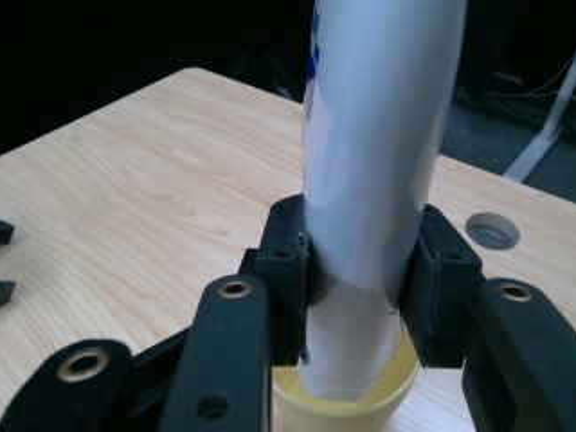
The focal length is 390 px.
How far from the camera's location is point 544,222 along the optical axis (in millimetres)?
361

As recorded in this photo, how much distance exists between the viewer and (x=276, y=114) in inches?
21.37

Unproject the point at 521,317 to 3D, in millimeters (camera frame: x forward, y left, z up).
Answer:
(61, -38, -17)

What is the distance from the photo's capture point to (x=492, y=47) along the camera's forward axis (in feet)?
4.46

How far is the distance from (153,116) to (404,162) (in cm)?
56.0

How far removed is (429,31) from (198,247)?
0.35m

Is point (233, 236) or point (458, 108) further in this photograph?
point (458, 108)

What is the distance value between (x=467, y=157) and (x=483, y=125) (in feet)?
0.80

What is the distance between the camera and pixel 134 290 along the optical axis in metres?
0.35

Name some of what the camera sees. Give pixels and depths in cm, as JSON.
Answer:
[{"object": "tube", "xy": [375, 162], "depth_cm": 6.7}]

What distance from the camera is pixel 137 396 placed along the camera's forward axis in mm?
64

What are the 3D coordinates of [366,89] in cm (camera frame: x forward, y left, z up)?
(6.1, -1.2, 2.0)

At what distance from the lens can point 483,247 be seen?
34.7 cm

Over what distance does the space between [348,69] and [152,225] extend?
0.38 meters

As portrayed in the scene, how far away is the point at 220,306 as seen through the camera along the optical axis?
0.224 feet

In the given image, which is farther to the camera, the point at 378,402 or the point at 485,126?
the point at 485,126

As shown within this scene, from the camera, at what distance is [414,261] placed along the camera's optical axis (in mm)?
83

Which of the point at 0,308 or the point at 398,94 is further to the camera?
the point at 0,308
